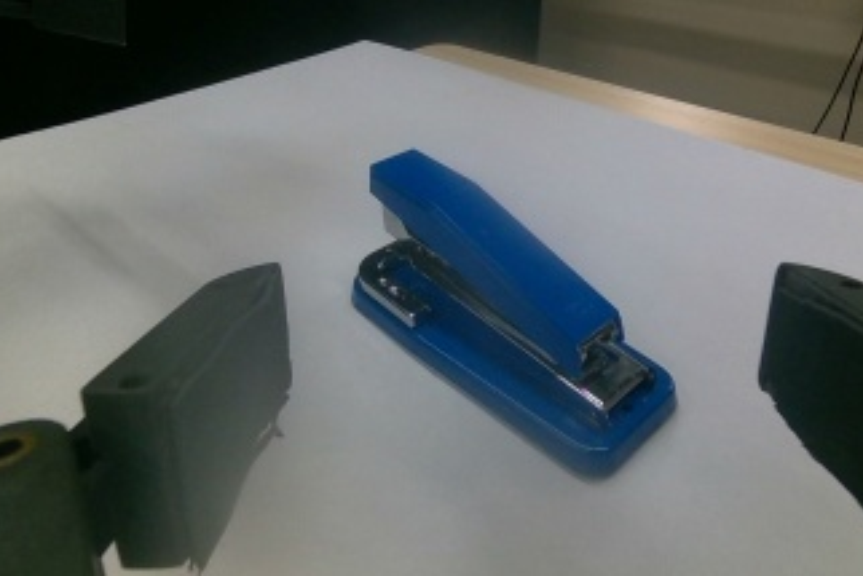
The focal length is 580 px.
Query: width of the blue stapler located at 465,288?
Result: 5.9 centimetres.
